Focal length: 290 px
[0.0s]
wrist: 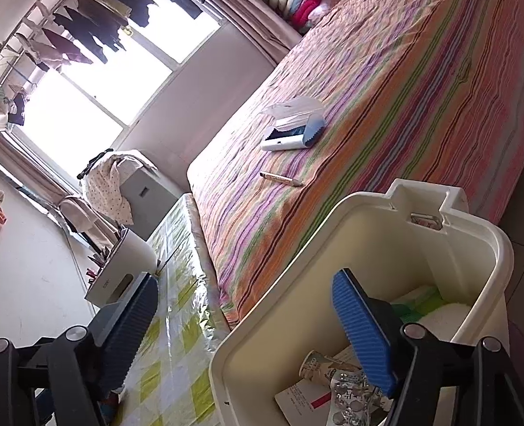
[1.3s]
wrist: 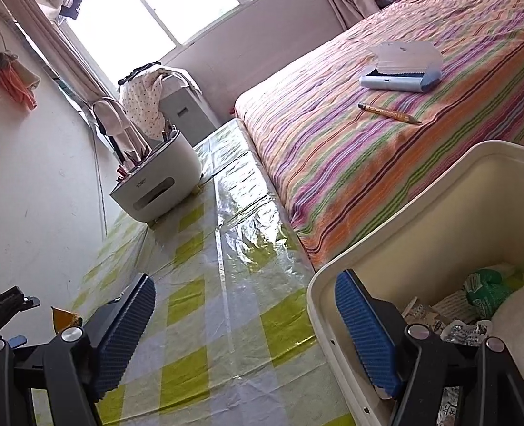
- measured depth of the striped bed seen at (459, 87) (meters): 0.29
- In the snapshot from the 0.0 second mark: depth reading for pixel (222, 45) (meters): 2.59
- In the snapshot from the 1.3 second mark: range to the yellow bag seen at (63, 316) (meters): 0.42
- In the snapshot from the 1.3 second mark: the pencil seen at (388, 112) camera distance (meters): 0.34
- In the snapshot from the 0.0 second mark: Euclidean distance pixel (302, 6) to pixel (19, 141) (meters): 2.73
